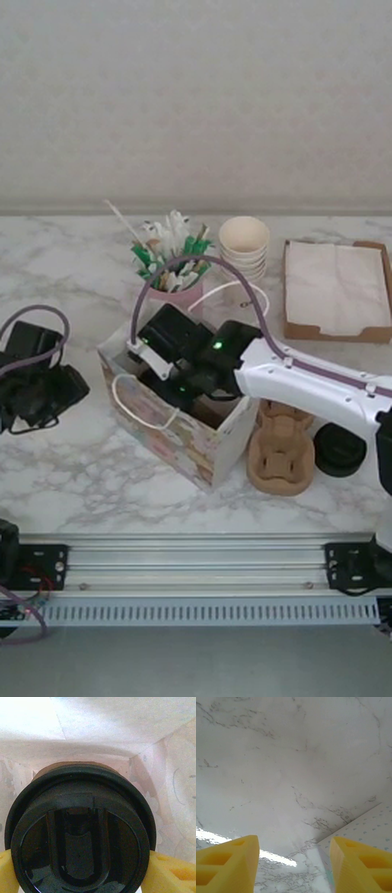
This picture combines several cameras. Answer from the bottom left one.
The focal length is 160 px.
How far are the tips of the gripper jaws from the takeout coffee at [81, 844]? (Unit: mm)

21 mm

